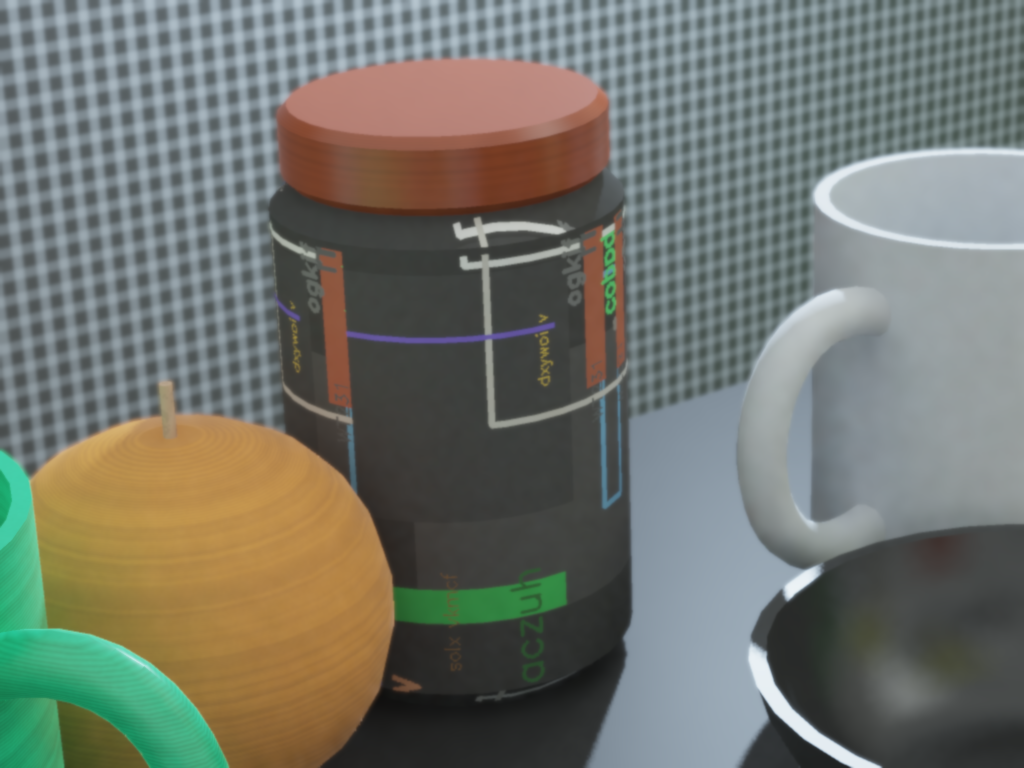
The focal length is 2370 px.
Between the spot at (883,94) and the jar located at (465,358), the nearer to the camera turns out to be the jar located at (465,358).
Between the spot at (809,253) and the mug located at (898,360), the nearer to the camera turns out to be the mug located at (898,360).
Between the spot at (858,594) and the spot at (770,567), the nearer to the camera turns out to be the spot at (858,594).
